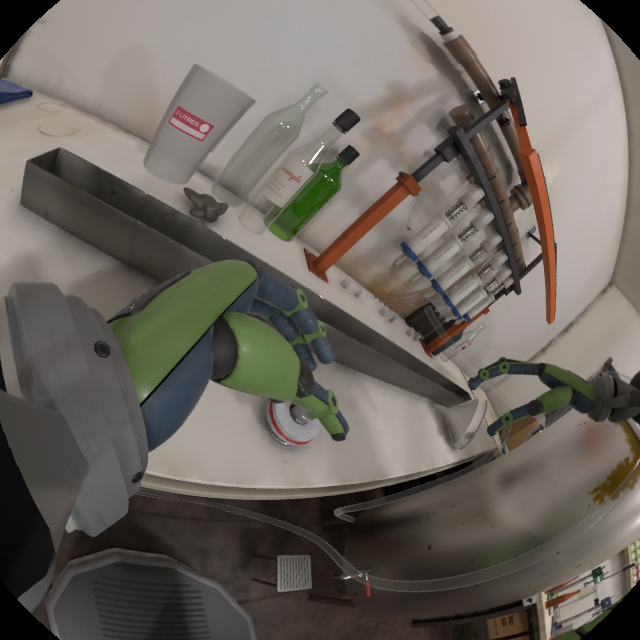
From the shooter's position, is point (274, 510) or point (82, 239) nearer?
point (82, 239)

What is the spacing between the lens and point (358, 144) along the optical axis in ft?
1.535

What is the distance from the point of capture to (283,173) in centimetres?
37.6

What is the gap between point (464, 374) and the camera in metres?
1.434

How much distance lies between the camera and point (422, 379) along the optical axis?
19.07 inches

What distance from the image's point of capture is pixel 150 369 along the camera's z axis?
0.160 ft

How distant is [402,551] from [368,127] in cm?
119.8

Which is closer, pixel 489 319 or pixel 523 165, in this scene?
pixel 523 165

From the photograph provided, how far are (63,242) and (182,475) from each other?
237mm

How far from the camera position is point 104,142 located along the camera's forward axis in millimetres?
246

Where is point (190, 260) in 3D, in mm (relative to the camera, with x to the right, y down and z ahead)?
(-123, -56, 209)

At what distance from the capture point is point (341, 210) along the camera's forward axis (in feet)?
1.929

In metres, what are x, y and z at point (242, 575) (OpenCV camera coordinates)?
(-0.315, 1.040, 0.588)

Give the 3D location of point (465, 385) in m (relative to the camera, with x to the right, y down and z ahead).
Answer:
(0.824, 0.371, 1.208)

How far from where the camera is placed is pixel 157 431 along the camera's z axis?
0.050m

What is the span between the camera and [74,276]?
139mm

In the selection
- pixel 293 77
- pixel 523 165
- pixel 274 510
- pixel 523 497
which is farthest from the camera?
pixel 274 510

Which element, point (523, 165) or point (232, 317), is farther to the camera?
point (523, 165)

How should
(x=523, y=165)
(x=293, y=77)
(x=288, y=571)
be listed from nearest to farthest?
(x=523, y=165) < (x=293, y=77) < (x=288, y=571)

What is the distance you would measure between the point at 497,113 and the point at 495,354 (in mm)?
1528

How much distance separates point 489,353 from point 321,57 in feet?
5.608

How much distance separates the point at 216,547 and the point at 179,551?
0.521 feet

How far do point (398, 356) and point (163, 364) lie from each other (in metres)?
0.501
